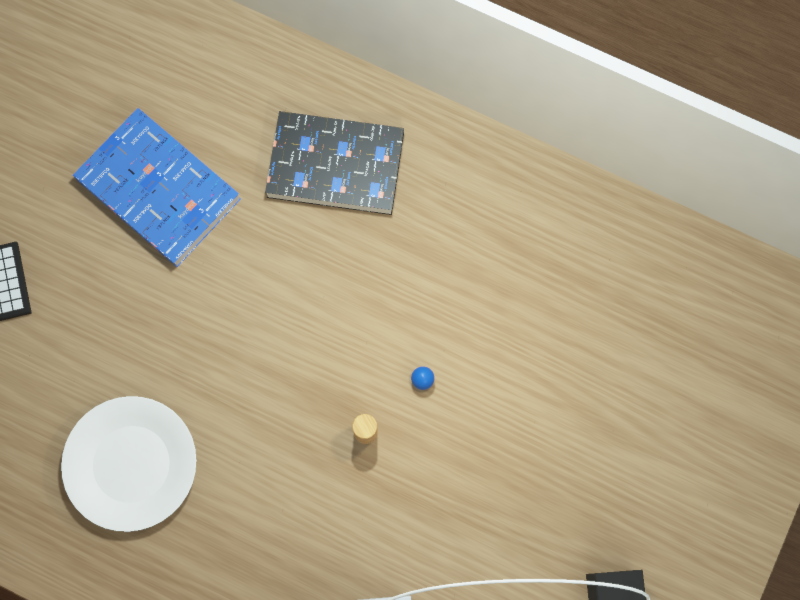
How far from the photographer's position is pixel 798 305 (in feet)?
7.186

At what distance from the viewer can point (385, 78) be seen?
227.9cm

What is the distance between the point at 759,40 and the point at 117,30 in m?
1.654

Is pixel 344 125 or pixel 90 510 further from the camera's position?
pixel 344 125

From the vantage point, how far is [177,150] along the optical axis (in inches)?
87.17

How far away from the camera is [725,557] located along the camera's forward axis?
2096 millimetres

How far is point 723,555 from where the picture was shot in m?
2.097

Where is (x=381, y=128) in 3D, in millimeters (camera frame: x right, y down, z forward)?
(-32, -301, 2225)

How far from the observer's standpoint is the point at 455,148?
7.382 ft

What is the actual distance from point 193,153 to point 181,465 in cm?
55.2

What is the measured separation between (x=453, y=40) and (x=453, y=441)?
2.175 feet

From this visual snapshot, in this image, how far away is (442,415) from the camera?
2.146 m

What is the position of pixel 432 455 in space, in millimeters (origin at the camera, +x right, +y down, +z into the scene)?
(55, 262, 2131)

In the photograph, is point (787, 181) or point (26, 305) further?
point (26, 305)

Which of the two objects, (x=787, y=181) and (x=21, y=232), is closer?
(x=787, y=181)

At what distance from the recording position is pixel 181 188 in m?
2.199

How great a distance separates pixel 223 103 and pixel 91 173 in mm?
265
